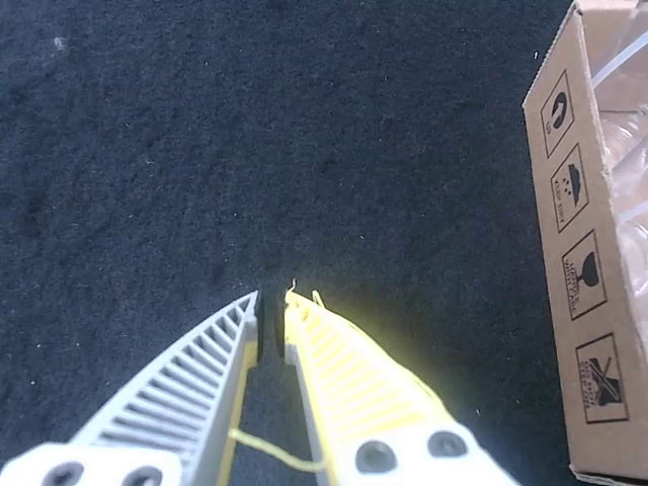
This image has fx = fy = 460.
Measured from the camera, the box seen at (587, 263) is 14cm away.
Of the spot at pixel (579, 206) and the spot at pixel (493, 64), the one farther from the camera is the spot at pixel (493, 64).
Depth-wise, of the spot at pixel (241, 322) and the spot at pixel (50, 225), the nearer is the spot at pixel (241, 322).
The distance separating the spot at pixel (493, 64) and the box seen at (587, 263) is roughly 12cm.
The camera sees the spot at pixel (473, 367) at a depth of 16cm.
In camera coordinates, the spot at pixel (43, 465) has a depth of 7cm.
